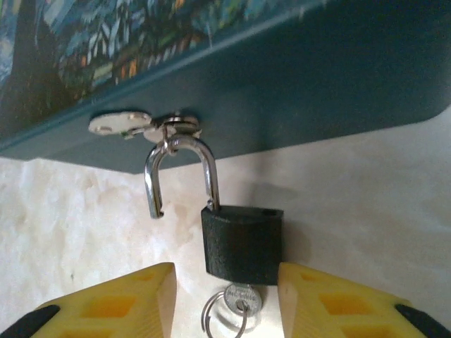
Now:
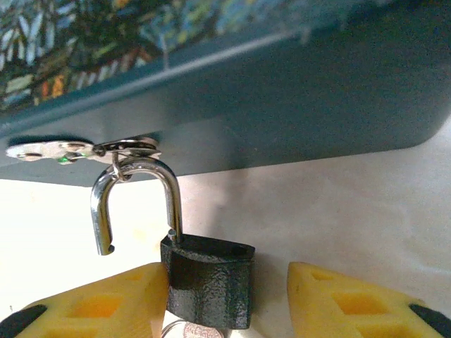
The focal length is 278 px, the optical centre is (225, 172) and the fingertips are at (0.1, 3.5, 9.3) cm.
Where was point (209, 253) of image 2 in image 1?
[243, 216]
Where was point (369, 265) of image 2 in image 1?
[389, 228]
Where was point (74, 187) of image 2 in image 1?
[127, 173]
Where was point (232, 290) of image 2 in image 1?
[264, 248]
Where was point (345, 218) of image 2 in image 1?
[367, 187]
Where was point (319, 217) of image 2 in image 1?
[343, 187]
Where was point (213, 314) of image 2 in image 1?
[248, 271]
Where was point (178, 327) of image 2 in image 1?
[220, 296]
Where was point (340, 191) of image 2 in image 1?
[361, 164]
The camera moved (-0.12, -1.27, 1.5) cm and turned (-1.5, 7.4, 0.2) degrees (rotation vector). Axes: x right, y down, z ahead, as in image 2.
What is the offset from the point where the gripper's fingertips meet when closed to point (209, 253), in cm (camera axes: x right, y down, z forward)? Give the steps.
Same point in image 1: (243, 216)
Lens distortion: small
Without the rotation = (243, 216) rotated by (1.5, -7.4, -0.2) degrees = (207, 209)
Shift in y = 209 - 253 = -44 px
Pixels from centre = 209 - 172 = 37 px
Depth = (focal length * move down - pixels from centre * move ahead) / shift = (278 * (-1.27) - 37 * 1.5) / (-44) = (-353.06 - 55.5) / (-44) = -408.56 / (-44) = 9.3 cm
Right of the camera = (x - centre x) * depth / focal length = (209 - 225) * 9.3 / 278 = -0.5 cm
Down from the camera = (y - centre y) * depth / focal length = (253 - 172) * 9.3 / 278 = 2.7 cm
Offset = (right, down, depth) - fingertips = (-0.5, 2.7, 9.3) - (0.1, 3.5, 9.3) = (-0.6, -0.8, 0.0) cm
Between the fingers? yes
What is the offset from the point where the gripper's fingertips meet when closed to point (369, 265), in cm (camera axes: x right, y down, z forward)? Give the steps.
Same point in image 1: (389, 228)
Lens distortion: small
Without the rotation = (389, 228) rotated by (1.5, -7.4, -0.2) degrees = (343, 217)
Shift in y = 217 - 265 = -48 px
Pixels from centre = 217 - 172 = 45 px
Depth = (focal length * move down - pixels from centre * move ahead) / shift = (278 * (-1.27) - 45 * 1.5) / (-48) = (-353.06 - 67.5) / (-48) = -420.56 / (-48) = 8.8 cm
Right of the camera = (x - centre x) * depth / focal length = (369 - 225) * 8.8 / 278 = 4.6 cm
Down from the camera = (y - centre y) * depth / focal length = (265 - 172) * 8.8 / 278 = 2.9 cm
Offset = (right, down, depth) - fingertips = (4.6, 2.9, 8.8) - (0.1, 3.5, 9.3) = (4.5, -0.6, -0.5) cm
Between the fingers? maybe
